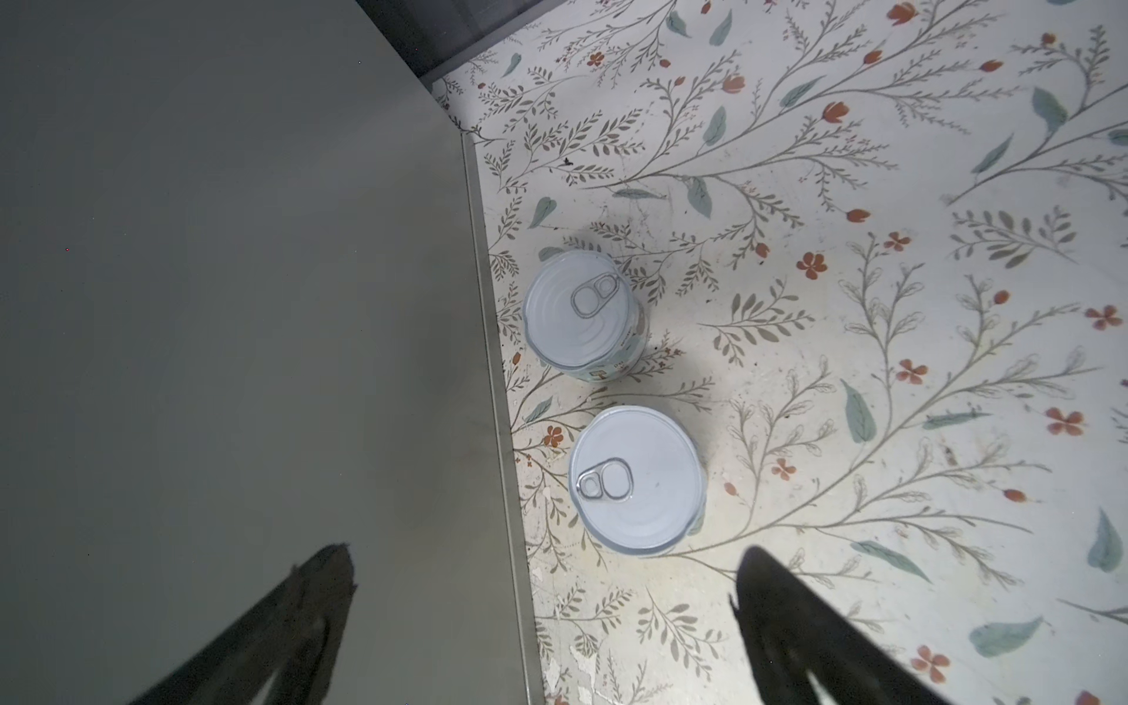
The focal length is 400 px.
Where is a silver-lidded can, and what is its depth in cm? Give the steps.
Position in the image: (585, 316)
Edges: (536, 354), (629, 285)
Size in the image = √((629 - 536)² + (354 - 285)²) = 116 px
True size ≈ 7.2 cm
Depth = focal length × true size / size in the image = 400 × 7.2 / 116 = 24.8 cm
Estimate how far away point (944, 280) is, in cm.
23.1
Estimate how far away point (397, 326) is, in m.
0.234
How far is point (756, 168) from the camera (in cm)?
28.8
